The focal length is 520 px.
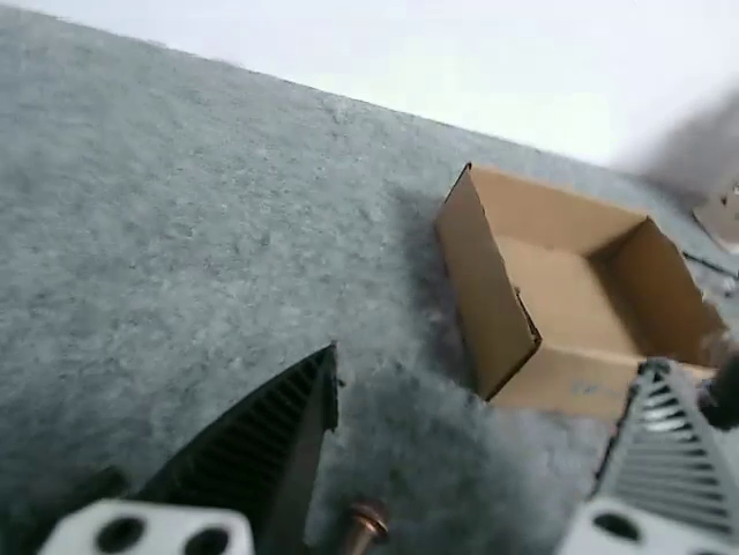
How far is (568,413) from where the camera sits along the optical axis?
0.903 ft

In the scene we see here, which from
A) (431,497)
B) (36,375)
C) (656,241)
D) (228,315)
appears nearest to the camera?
(36,375)

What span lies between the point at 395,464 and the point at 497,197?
7.91 inches

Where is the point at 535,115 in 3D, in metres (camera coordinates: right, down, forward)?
(0.161, -0.159, 0.507)

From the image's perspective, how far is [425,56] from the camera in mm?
446

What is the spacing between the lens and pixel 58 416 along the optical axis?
0.624 ft

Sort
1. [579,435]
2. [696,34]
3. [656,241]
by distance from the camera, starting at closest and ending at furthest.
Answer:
1. [579,435]
2. [656,241]
3. [696,34]

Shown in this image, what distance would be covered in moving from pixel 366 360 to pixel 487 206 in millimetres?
158

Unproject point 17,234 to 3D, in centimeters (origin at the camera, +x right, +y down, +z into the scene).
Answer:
(-15.9, -2.0, 23.6)

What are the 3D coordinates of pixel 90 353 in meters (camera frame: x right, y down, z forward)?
(-0.112, 0.030, 0.211)

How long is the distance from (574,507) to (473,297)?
11.3 cm

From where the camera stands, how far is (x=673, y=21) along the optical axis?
0.457 meters

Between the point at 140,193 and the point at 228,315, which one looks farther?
the point at 140,193

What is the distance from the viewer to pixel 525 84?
0.481 metres

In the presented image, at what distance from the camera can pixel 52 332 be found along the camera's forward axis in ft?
0.692

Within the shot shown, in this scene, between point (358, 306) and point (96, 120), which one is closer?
point (358, 306)

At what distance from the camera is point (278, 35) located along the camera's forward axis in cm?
41.5

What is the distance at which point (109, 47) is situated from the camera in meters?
0.363

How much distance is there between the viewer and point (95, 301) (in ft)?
0.745

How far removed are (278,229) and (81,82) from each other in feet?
0.529

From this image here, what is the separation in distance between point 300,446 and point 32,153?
25.9cm

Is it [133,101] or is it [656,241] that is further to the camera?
[656,241]

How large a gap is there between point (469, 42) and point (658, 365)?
1.163 ft
